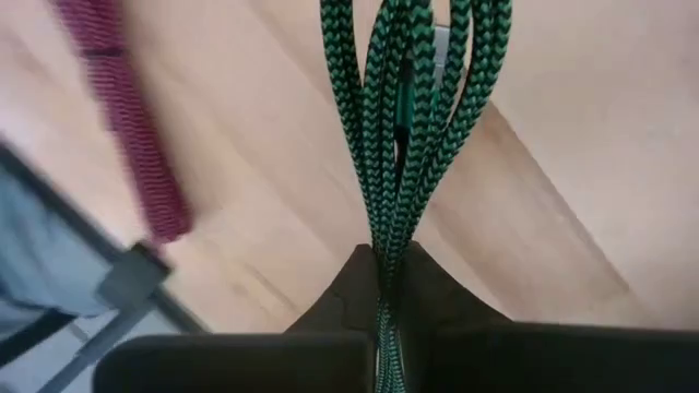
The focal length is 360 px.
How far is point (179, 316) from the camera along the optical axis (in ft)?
0.70

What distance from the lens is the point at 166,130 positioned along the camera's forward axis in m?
0.16

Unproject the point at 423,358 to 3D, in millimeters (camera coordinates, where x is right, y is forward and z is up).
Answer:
(14, 66, -30)

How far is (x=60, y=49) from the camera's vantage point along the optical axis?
0.511 feet

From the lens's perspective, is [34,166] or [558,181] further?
[34,166]

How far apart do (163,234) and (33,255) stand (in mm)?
133

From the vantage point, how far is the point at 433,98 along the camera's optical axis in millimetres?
76

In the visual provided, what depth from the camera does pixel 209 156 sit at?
0.16 m

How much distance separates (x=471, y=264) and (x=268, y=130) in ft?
0.34

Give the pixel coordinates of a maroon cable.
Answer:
(121, 130)

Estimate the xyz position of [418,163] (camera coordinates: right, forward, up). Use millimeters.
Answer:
(16, 80, 8)

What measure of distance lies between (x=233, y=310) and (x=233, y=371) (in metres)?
0.18

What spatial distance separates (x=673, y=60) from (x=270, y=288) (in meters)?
0.18

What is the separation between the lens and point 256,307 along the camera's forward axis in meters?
0.20

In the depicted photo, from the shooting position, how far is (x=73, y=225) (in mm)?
203

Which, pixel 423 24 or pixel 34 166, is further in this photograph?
pixel 34 166

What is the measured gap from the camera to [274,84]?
14.0cm

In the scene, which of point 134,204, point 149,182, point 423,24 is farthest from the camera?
point 134,204
